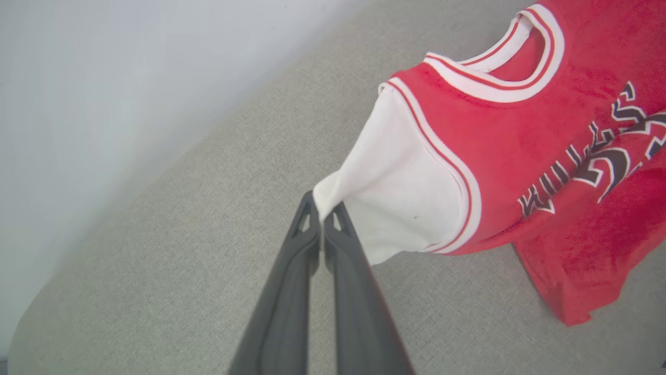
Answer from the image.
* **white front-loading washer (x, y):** white front-loading washer not found
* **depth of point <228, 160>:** 13 in
